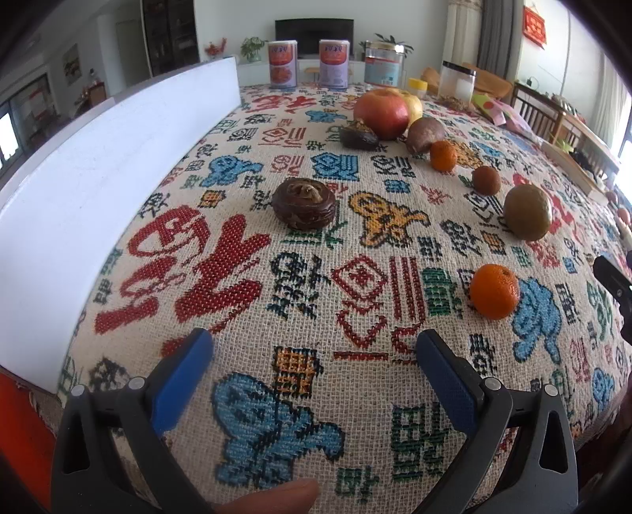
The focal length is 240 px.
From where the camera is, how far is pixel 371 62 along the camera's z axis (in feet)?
1.282

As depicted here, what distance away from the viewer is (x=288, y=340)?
11.3 centimetres

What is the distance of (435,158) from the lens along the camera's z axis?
20.6 cm

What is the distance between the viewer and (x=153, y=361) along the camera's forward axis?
102 millimetres

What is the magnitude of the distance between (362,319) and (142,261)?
0.497ft

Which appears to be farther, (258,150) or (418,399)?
(258,150)

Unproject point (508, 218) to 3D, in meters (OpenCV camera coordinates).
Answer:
(0.164, -0.036, 0.154)

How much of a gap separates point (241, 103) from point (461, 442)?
1.721ft

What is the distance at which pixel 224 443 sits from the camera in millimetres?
80

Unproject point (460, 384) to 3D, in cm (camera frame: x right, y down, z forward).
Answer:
(5.0, 4.2, 6.5)

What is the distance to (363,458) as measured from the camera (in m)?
0.077

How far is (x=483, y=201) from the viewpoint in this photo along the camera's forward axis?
18.8cm

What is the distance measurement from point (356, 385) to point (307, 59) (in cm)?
296.6

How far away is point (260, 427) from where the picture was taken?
3.41 inches

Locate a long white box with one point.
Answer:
[99, 165]

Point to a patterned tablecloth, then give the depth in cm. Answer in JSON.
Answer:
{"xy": [300, 308], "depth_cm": 12.4}

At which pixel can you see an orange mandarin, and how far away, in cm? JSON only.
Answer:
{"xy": [494, 291], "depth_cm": 10.2}

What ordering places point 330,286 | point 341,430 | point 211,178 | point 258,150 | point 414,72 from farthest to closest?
point 414,72
point 258,150
point 211,178
point 330,286
point 341,430

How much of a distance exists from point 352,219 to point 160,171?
7.75 inches

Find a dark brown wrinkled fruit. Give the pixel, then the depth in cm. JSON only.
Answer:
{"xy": [304, 203], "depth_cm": 14.5}

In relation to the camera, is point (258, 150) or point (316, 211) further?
point (258, 150)
